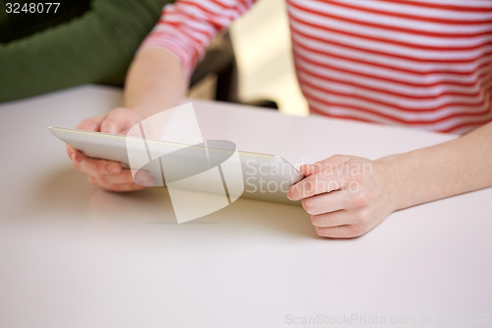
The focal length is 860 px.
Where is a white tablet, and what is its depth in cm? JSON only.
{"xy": [189, 163], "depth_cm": 75.8}
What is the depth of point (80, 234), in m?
0.793
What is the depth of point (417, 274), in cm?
74.4
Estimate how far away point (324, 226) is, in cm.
77.6
